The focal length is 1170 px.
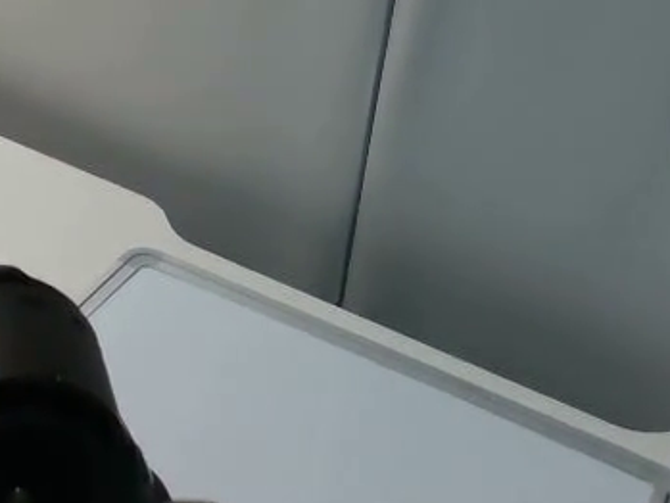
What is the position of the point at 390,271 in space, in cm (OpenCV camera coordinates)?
(4.0, 1.5, 84.6)

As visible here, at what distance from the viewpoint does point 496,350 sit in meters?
0.836

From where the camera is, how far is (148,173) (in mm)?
916

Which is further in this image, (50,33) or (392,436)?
(50,33)

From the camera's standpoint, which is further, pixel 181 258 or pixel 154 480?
pixel 181 258

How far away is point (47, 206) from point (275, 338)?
215 millimetres

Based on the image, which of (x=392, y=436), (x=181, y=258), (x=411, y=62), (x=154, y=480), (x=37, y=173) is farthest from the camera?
(x=37, y=173)

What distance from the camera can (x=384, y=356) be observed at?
754 mm

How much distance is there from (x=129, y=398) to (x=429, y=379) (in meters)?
0.189

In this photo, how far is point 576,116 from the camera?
28.01 inches

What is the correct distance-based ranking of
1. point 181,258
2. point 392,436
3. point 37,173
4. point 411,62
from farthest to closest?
point 37,173 > point 181,258 > point 411,62 > point 392,436

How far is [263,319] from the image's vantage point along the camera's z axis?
768mm

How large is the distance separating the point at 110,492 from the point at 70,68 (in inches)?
26.83

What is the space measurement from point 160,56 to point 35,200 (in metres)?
0.140

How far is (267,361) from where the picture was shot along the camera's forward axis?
0.738 m

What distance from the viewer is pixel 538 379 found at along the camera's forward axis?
0.832m

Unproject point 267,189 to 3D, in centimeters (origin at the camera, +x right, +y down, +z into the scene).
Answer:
(-5.0, -4.6, 86.3)

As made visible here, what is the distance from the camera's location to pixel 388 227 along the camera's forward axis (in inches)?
32.47

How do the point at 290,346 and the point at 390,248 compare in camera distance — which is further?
the point at 390,248

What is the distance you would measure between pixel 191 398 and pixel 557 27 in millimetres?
306

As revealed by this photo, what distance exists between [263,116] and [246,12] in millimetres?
77

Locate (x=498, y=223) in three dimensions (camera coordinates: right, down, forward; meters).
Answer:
(0.107, -0.018, 0.779)

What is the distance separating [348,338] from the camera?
0.763m
